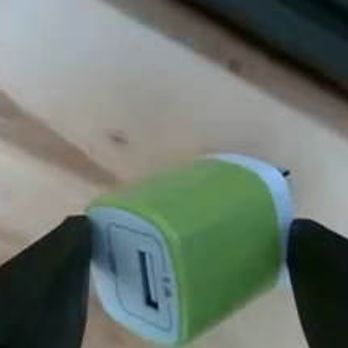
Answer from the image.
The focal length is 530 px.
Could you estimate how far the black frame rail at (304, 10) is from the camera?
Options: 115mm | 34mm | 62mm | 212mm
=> 115mm
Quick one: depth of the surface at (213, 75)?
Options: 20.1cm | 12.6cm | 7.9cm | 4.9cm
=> 12.6cm
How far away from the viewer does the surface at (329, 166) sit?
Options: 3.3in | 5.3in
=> 5.3in
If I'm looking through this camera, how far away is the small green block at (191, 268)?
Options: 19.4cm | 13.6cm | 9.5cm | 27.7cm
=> 9.5cm
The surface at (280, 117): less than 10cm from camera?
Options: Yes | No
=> No
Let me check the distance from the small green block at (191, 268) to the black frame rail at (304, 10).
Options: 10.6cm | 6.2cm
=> 6.2cm
